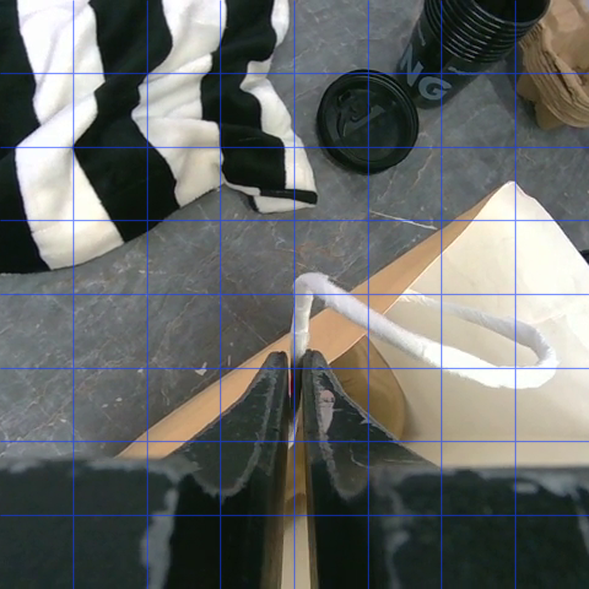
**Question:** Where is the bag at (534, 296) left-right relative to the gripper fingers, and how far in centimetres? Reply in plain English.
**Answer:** Roughly 9 centimeters right.

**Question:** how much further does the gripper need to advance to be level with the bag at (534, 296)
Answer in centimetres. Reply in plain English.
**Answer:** Close to 4 centimeters.

